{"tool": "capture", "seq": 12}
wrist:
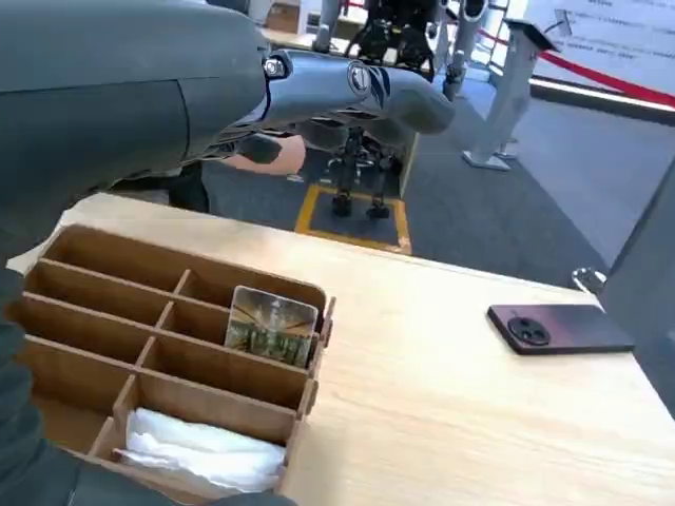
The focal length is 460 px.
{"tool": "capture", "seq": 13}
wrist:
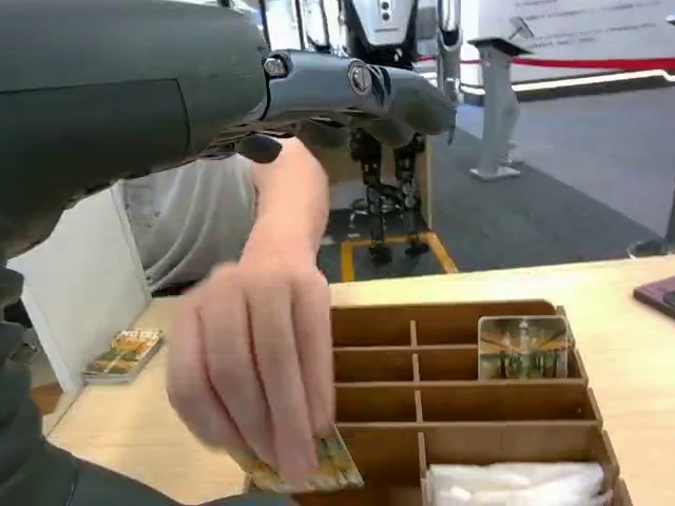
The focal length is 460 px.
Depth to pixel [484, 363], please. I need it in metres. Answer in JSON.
{"result_m": 0.289}
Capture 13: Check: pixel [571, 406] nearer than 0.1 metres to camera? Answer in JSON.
{"result": false}
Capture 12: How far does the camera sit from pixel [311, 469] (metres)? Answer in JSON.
{"result_m": 0.336}
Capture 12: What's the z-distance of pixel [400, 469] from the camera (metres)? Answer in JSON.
{"result_m": 0.349}
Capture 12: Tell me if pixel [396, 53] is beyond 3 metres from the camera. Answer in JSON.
{"result": false}
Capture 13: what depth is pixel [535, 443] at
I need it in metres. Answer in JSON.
{"result_m": 0.263}
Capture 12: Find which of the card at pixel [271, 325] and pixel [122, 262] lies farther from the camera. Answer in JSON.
{"result": "pixel [122, 262]"}
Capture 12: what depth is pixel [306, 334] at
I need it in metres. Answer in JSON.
{"result_m": 0.279}
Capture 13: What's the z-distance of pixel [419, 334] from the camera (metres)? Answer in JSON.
{"result_m": 0.342}
